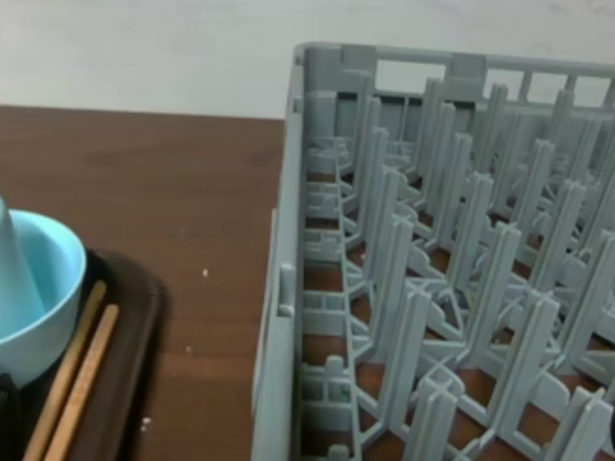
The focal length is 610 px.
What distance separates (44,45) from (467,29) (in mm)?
402

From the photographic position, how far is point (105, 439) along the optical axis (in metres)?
0.277

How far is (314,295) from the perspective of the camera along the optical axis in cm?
35.4

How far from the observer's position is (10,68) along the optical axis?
1.879ft

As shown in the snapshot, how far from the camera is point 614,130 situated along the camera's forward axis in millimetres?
441

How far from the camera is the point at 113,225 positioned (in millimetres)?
433

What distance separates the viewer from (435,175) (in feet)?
1.514

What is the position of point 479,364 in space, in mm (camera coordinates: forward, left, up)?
(329, -92, -71)

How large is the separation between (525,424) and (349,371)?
0.090m

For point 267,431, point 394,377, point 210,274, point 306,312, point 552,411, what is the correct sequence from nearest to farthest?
point 267,431 < point 394,377 < point 552,411 < point 306,312 < point 210,274

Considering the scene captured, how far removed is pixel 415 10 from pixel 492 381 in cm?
37.0

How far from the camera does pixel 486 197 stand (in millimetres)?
341

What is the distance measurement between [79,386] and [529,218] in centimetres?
29.4

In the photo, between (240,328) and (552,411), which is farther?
(240,328)

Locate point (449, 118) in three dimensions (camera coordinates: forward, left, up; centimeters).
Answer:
(44.5, -10.4, 8.2)

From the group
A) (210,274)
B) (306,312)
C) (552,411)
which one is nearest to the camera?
(552,411)

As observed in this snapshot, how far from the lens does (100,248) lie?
1.345 feet

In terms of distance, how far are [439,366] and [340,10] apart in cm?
36.8

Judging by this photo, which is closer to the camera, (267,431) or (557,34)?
(267,431)

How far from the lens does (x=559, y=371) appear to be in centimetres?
33.2

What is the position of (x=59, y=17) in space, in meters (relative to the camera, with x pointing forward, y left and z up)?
(0.549, 0.229, 0.197)

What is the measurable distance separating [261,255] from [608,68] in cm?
31.5
